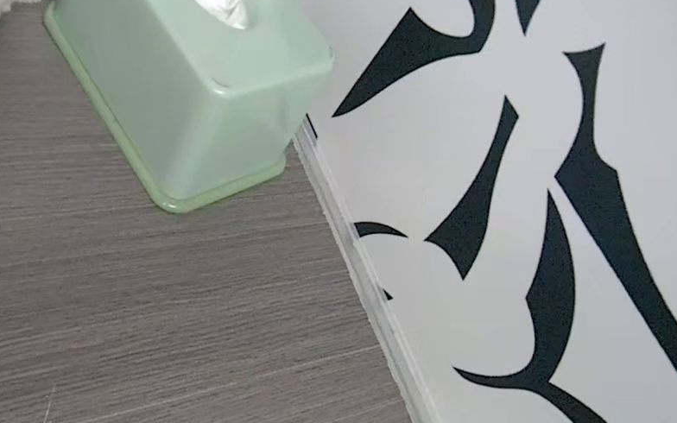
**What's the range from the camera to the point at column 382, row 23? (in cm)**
51.7 centimetres

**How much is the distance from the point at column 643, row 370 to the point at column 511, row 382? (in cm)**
8.2 centimetres

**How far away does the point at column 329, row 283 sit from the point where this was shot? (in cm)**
42.5 centimetres

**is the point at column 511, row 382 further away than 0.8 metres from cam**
no

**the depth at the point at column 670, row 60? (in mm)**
378 millimetres

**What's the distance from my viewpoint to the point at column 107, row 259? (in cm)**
33.8 centimetres

